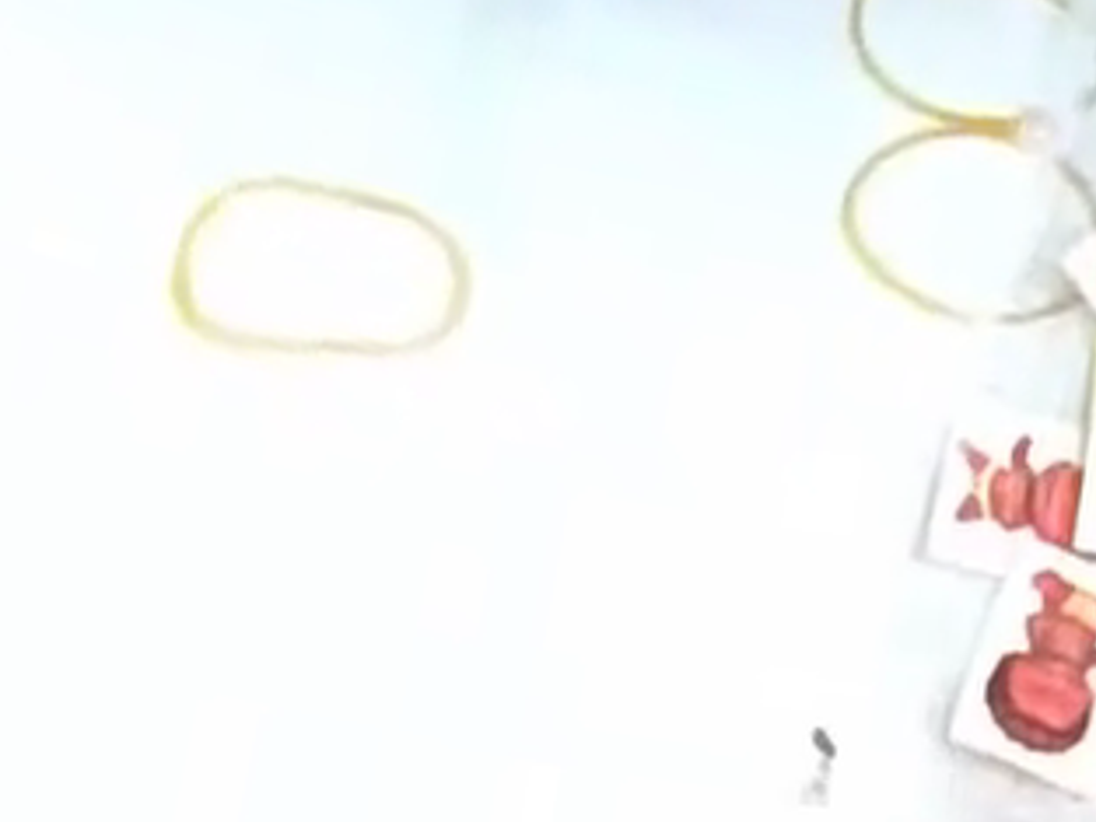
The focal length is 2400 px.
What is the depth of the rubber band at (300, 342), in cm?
41.5
